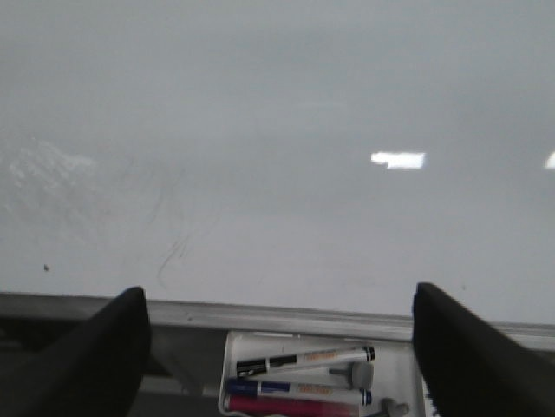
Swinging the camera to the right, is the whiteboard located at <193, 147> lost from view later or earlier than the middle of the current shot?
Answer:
Earlier
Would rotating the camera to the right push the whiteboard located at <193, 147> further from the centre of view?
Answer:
Yes
